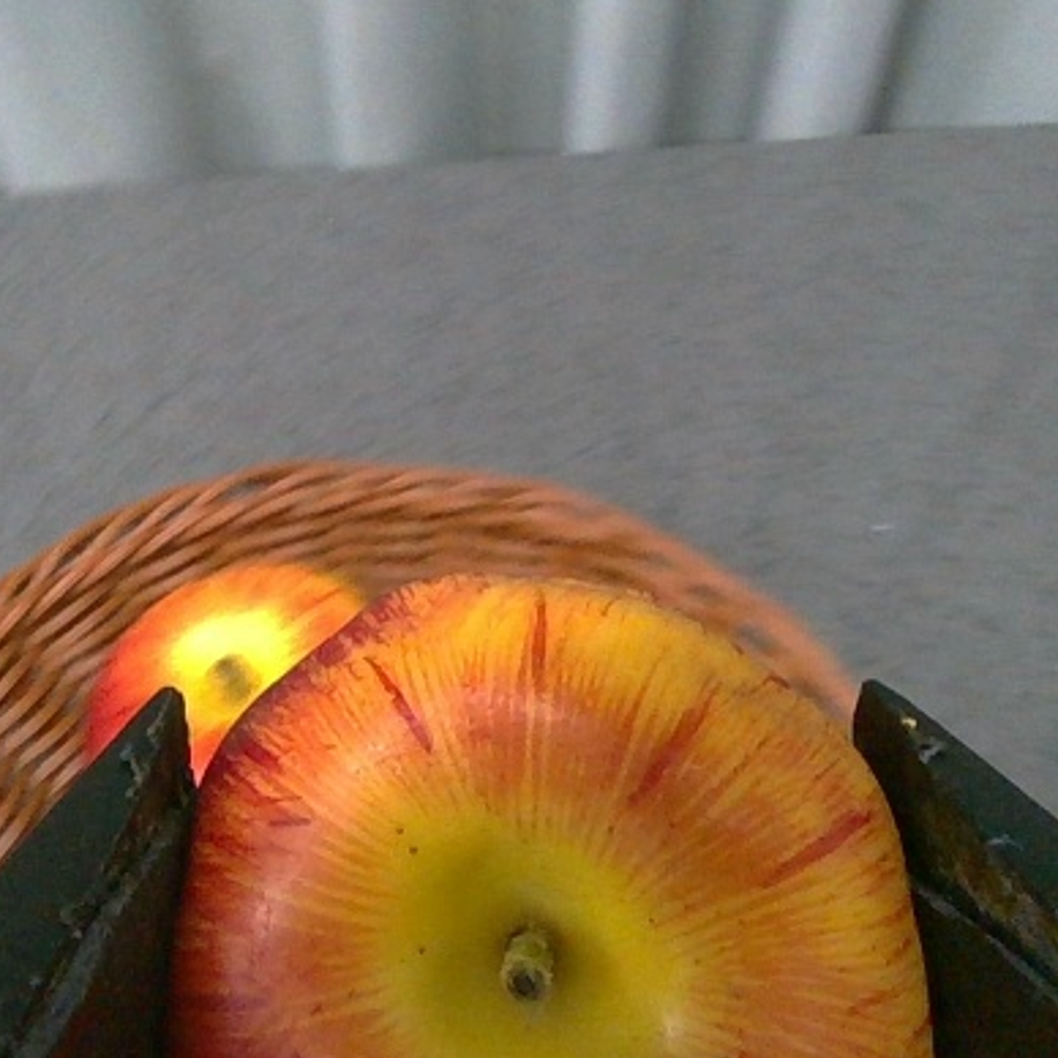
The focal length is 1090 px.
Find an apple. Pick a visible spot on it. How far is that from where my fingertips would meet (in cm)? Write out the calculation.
Where the fingertips would meet: pixel (494, 703), depth ≈ 10.2 cm
Apple: pixel (530, 852), depth ≈ 8.0 cm
Forward = object depth - fingertip depth = 8.0 - 10.2 = -2.2 cm
Right of the fingertips ≈ 0.1 cm
Down from the fingertips ≈ 0.7 cm
Total distance = √(forward² + right² + down²) = √((-2.2)² + 0.1² + 0.7²) = 2.3 cm
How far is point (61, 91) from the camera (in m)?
0.44
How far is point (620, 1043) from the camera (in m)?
0.08
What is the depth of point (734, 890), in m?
0.08
